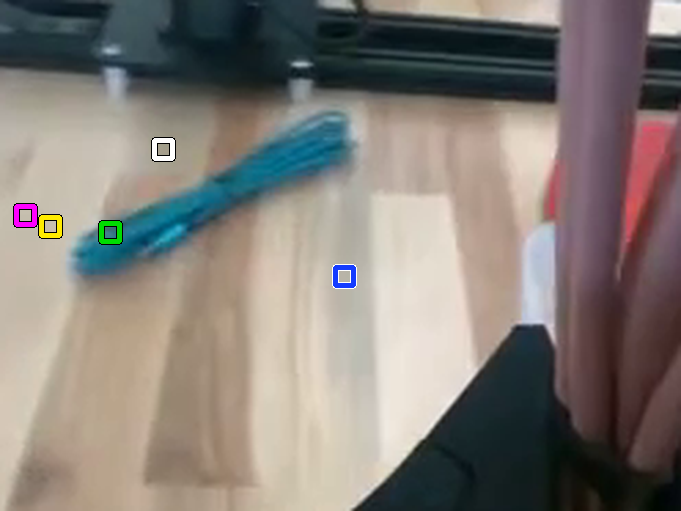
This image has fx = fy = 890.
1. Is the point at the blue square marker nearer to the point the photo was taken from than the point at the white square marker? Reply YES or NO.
YES
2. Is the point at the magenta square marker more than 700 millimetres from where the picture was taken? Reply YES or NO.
NO
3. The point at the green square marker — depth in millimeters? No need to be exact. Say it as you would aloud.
Four hundred twenty millimetres
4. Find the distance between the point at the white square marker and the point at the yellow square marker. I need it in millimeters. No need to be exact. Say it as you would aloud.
Seventy-seven millimetres
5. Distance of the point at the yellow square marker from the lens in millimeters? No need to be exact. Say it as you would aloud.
Four hundred forty-one millimetres
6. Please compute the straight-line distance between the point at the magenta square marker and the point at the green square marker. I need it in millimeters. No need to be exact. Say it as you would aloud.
Fifty-two millimetres
